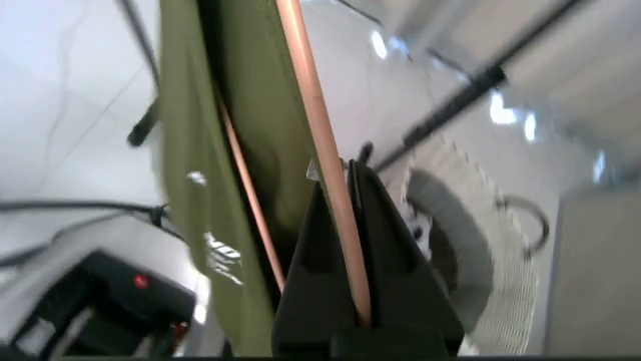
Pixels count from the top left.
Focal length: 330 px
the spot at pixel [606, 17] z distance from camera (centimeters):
100.2
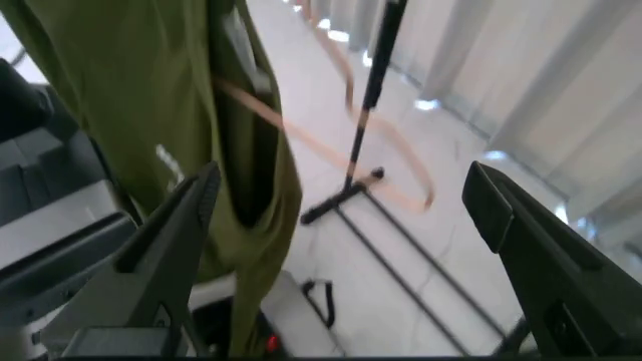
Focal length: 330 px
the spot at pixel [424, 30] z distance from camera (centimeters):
153.1
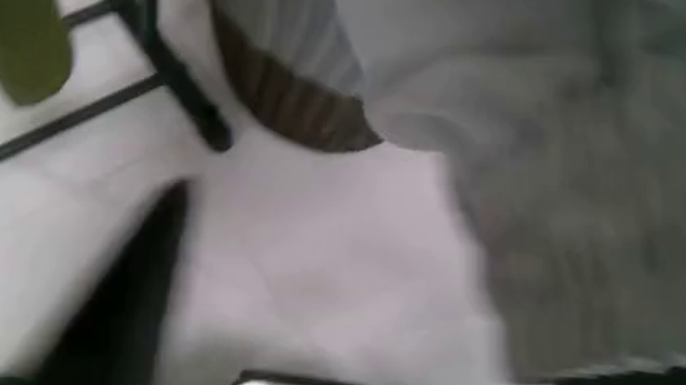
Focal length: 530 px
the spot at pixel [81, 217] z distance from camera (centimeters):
66.1
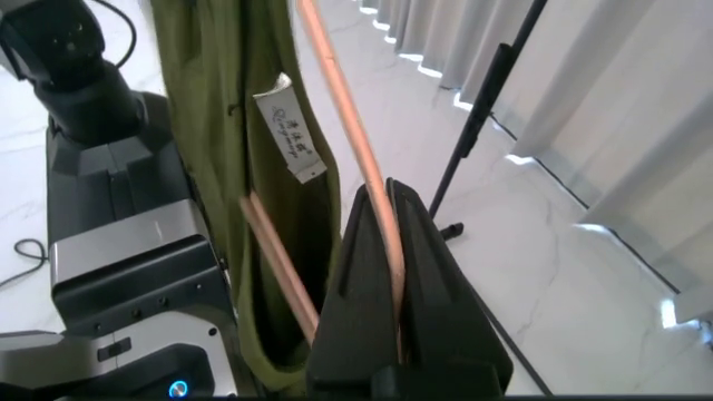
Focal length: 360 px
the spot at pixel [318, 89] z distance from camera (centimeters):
176.3
